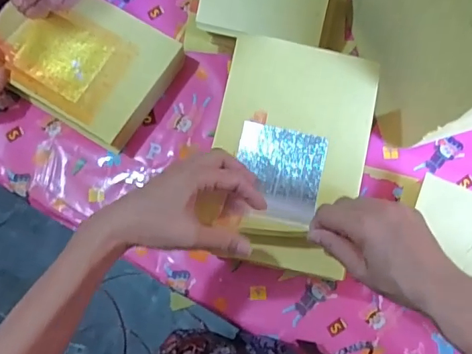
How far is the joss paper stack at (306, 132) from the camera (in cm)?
48.5
